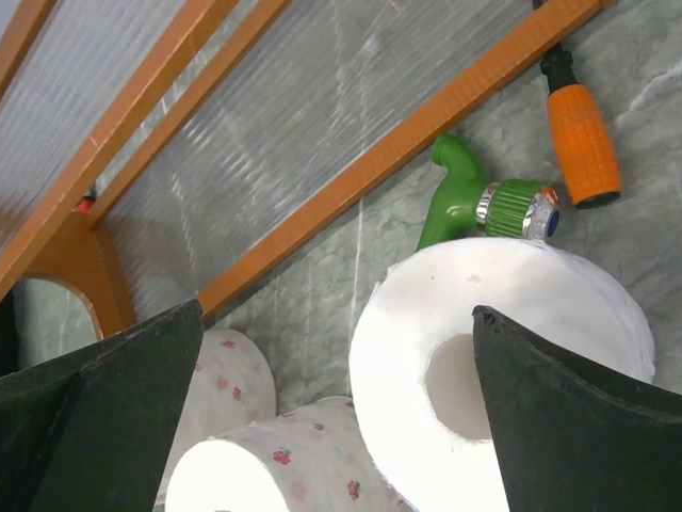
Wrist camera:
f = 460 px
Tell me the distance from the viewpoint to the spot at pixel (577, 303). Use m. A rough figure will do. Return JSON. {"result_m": 0.15}
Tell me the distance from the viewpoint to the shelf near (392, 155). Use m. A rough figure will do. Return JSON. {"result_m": 0.29}
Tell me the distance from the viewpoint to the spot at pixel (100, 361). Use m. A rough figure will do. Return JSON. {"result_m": 0.09}
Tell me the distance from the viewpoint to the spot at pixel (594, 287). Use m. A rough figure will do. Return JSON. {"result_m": 0.15}
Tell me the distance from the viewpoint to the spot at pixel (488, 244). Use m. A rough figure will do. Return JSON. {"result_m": 0.17}
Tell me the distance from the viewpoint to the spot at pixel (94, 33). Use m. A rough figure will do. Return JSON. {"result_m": 0.26}
